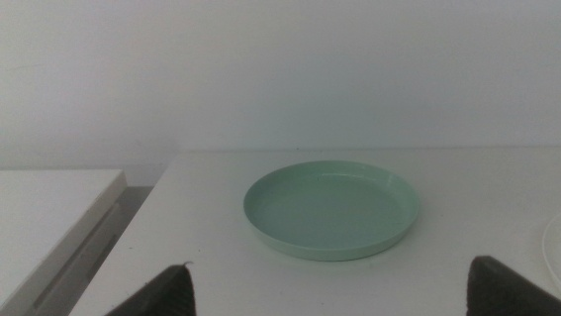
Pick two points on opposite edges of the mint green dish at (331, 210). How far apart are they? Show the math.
Physical size: about 17.8 cm
Edges: (244, 210), (418, 210)
Size in pixels = 418 - 244 = 174 px
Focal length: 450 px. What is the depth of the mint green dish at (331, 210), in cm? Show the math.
Depth = focal length * physical size / size in pixels = 450 * 17.8 / 174 = 46.0 cm
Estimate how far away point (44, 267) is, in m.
0.408
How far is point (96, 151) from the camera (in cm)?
63.9
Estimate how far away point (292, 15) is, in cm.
55.1
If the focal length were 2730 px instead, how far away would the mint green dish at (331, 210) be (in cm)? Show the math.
Depth = focal length * physical size / size in pixels = 2730 * 17.8 / 174 = 279.3 cm
